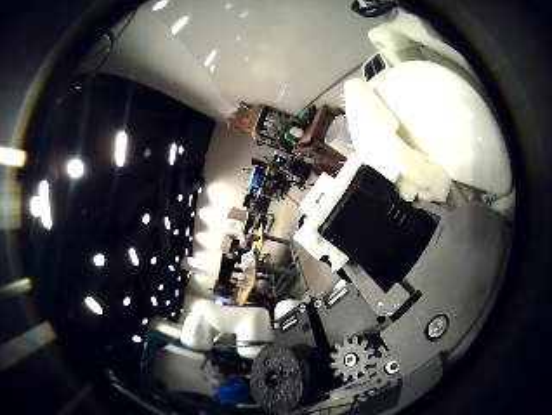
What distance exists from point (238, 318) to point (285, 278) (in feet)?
8.103

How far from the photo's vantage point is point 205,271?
6.251m

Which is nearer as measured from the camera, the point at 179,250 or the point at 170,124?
the point at 170,124

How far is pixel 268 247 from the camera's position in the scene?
419.4 cm

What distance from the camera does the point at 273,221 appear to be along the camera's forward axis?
4.626 metres

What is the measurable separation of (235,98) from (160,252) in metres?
5.862

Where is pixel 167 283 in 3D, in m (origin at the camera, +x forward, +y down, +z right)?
(4.657, 3.753, -5.238)

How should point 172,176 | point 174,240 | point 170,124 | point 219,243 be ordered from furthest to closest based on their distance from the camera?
point 219,243 > point 174,240 > point 172,176 > point 170,124

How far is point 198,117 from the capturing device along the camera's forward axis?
388.1cm

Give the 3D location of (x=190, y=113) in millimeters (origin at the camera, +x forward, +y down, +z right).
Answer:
(3384, -3210, -2949)

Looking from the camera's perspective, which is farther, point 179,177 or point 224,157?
point 224,157

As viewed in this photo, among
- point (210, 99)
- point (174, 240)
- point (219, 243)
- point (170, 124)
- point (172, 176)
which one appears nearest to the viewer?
point (210, 99)

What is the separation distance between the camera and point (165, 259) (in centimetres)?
445.9

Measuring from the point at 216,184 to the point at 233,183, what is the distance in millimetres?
862

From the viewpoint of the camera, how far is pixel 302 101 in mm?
1189

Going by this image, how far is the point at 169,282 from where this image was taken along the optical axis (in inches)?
189.25

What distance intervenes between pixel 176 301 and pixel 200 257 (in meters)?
3.094

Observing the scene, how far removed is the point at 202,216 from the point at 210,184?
5.536ft

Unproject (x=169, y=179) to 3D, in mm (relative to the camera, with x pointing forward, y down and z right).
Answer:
(3744, -946, -3699)

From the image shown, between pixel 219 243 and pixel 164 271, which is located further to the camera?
pixel 219 243

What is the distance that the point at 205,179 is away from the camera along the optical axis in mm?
5684

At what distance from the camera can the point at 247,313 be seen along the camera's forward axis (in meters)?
0.311

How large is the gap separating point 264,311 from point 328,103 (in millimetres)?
1570
